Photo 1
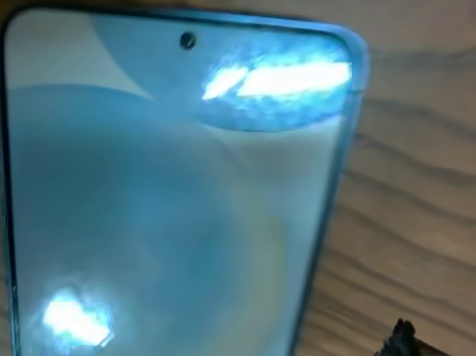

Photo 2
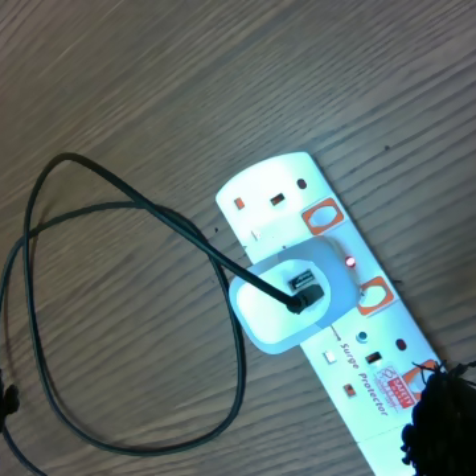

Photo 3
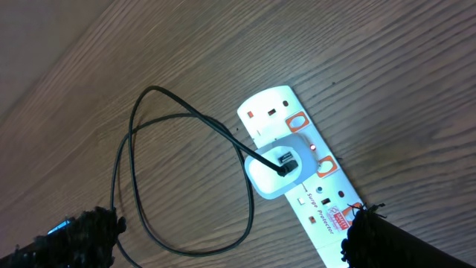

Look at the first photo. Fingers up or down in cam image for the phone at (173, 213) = up
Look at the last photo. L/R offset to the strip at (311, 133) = right: 7.8 centimetres
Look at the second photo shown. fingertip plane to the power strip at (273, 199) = 17.9 centimetres
